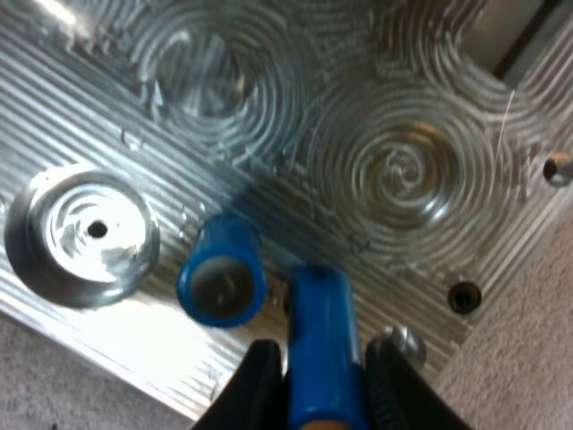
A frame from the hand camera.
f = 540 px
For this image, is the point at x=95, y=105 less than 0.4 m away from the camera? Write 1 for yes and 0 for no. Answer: 1
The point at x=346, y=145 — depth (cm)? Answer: That's 15 cm.
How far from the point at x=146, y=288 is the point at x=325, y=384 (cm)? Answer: About 8 cm, straight-line.
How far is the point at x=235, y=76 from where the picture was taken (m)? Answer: It's 0.15 m away.
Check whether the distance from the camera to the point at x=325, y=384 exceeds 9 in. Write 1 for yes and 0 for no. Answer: 0
